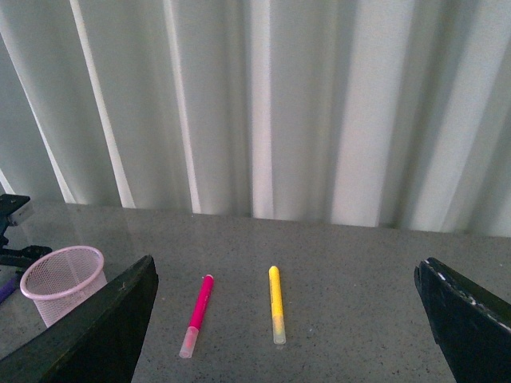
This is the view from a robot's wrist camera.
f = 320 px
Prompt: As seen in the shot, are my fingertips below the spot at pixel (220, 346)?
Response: no

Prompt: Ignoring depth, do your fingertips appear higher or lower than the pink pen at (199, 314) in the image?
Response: higher

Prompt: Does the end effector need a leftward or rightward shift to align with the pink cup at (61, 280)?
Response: left

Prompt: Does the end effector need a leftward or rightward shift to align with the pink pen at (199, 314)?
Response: left

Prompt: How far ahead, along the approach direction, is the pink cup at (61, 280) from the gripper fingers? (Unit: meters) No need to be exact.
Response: 0.22

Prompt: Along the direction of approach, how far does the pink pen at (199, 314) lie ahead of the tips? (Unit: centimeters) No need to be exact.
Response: 22

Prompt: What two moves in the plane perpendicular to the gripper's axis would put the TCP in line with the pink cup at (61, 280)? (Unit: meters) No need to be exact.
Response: left: 0.26 and down: 0.23

